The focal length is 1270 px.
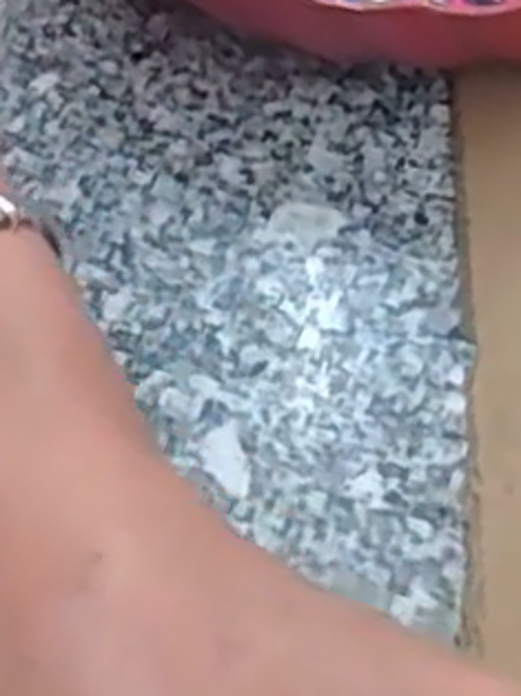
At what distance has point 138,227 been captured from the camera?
0.33m

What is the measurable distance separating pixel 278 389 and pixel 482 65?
0.11 meters

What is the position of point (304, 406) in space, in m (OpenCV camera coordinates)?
(0.010, 0.013, 0.303)

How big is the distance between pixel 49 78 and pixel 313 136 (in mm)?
79

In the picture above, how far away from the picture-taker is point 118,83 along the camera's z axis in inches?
13.94

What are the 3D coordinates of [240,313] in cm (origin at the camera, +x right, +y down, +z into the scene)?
(-0.5, -0.9, 31.5)

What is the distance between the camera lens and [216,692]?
0.18 metres

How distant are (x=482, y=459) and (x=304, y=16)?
0.11 meters

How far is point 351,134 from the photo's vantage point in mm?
342

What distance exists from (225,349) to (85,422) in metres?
0.11

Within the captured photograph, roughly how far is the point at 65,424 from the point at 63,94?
0.573ft

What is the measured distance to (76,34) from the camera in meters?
0.36

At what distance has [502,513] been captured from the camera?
0.939ft

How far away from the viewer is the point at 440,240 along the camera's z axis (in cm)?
32.3

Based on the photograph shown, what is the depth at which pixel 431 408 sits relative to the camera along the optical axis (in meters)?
0.30

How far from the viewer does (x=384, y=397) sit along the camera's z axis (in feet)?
1.00

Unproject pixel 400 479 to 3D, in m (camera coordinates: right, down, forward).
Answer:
(0.032, 0.029, 0.293)

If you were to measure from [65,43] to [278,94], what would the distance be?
66 millimetres
